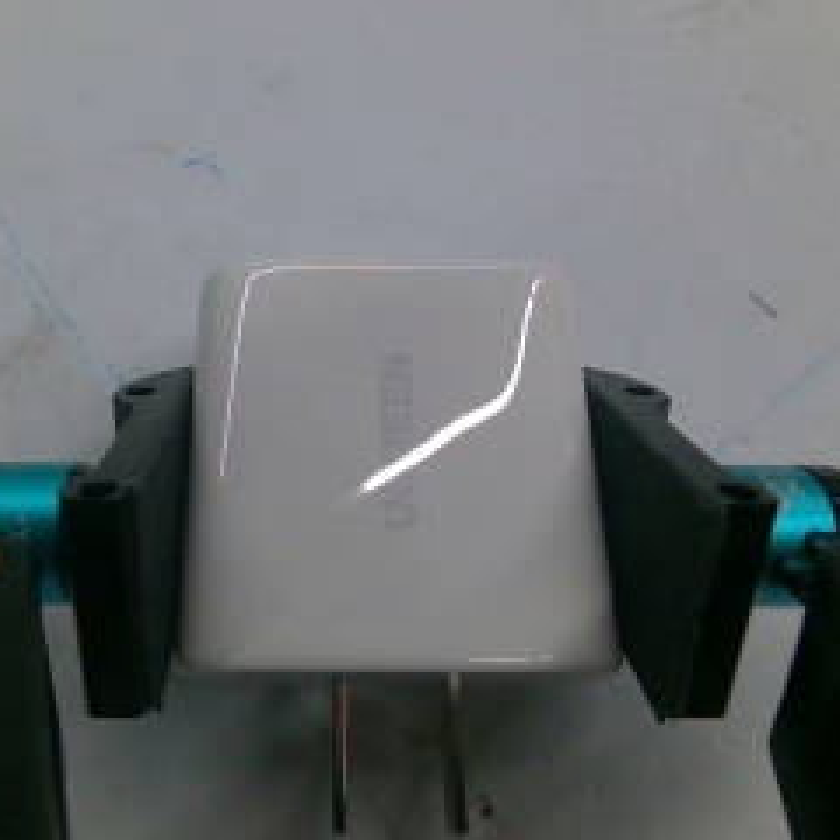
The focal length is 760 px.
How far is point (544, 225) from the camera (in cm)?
12.8
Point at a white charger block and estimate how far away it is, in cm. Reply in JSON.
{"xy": [393, 533], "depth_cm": 8.4}
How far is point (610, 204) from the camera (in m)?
0.13
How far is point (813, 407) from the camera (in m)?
0.11
